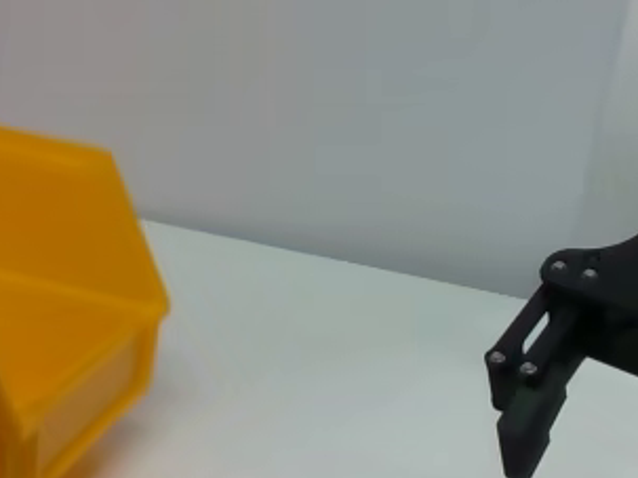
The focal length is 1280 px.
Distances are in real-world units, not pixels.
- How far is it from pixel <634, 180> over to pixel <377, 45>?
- 188.9 centimeters
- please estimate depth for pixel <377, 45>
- 81.2 centimeters
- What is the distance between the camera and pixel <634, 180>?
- 260.4 centimeters
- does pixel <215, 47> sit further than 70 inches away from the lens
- No
